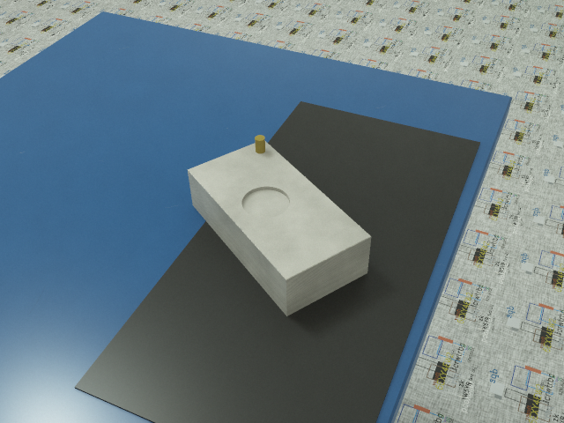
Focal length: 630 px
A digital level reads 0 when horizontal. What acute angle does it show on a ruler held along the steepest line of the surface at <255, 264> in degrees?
90°

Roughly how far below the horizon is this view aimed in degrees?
42°

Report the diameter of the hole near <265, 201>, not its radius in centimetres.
4.2 centimeters

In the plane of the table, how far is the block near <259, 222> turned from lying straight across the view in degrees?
57°

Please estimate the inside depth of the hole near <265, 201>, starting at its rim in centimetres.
0.4 centimeters

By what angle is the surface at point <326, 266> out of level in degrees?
90°

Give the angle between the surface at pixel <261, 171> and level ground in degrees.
0°

